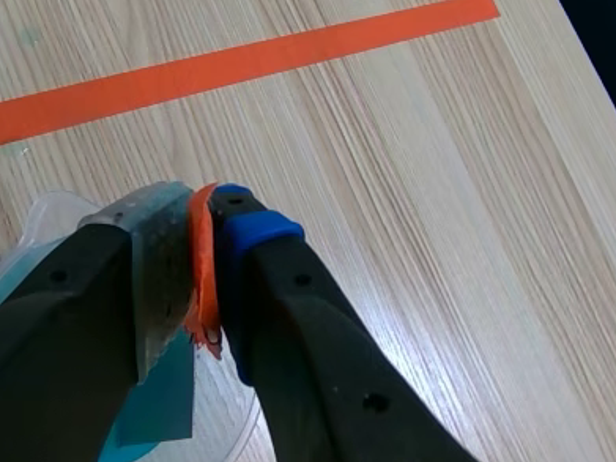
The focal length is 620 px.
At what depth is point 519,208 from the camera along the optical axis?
1.304 feet

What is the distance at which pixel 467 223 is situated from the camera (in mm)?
376

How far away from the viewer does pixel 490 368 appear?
362 millimetres

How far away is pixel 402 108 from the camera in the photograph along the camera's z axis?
14.71 inches

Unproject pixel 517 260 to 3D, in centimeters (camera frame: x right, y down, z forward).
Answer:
(12.7, 1.8, 38.7)

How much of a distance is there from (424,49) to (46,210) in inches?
9.86

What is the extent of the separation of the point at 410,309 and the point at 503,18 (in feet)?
0.731

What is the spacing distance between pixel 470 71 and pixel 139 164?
22.8cm

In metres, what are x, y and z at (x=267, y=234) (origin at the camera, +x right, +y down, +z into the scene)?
(-0.007, 0.000, 0.104)

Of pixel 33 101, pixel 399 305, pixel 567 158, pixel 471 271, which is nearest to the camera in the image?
pixel 33 101

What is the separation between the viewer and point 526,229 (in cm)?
39.6

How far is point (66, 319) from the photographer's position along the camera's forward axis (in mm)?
80

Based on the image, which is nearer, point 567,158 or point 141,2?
point 141,2

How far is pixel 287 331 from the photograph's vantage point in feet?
0.269

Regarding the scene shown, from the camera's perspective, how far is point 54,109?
0.923 ft

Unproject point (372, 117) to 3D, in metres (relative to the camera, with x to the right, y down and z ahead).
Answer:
(0.037, -0.067, 0.362)

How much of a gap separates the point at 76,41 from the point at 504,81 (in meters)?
0.275

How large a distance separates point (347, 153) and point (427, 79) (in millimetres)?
82

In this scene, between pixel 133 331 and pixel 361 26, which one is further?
pixel 361 26

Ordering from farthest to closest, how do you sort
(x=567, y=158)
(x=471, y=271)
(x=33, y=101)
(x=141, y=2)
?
(x=567, y=158)
(x=471, y=271)
(x=141, y=2)
(x=33, y=101)

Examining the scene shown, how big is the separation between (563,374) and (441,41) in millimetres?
218

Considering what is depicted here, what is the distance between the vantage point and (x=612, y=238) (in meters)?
0.429

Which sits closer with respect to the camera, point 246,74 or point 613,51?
point 246,74
